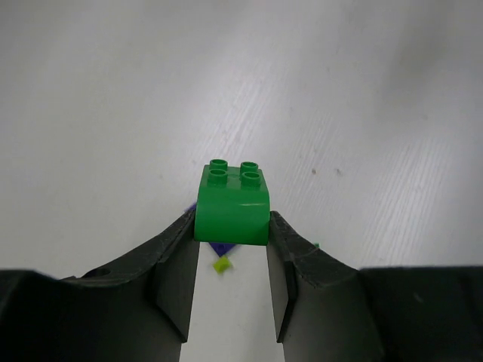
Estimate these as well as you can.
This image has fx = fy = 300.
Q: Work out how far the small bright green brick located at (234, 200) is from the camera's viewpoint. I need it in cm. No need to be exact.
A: 13
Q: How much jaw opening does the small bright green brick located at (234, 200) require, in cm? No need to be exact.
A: 3
